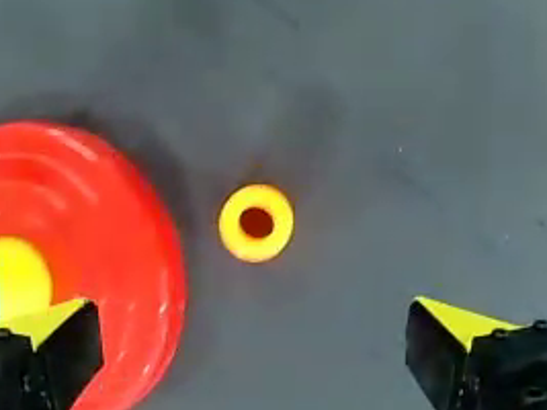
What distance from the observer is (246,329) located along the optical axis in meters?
0.21

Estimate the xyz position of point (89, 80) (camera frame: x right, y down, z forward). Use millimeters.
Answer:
(-102, -66, 216)

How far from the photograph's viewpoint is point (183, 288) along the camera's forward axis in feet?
0.69

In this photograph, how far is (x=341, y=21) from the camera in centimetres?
21.7

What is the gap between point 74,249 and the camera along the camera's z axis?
0.631 ft

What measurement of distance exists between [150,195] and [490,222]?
0.18 metres

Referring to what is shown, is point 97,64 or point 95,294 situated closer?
point 95,294

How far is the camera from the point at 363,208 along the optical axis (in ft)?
0.70

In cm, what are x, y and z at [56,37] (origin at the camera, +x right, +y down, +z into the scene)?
(-12.8, -9.5, 21.7)

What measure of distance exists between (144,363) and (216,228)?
0.253ft

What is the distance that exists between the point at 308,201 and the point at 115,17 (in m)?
0.15

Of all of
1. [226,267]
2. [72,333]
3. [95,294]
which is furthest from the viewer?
[226,267]

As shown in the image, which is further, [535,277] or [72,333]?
[535,277]

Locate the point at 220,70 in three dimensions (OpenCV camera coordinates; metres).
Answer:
(-0.028, -0.069, 0.217)

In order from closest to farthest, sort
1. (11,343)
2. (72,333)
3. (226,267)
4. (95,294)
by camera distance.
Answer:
(11,343), (72,333), (95,294), (226,267)

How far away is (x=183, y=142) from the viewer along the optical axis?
21.6 centimetres

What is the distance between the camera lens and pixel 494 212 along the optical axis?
0.21 m

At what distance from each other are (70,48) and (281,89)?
4.88 inches

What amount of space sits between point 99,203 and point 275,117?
0.10 metres

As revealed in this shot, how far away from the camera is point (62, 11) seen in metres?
0.22

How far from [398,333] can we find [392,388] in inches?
1.25

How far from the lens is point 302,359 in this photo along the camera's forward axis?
0.21m

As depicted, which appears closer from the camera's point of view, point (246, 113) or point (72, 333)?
point (72, 333)
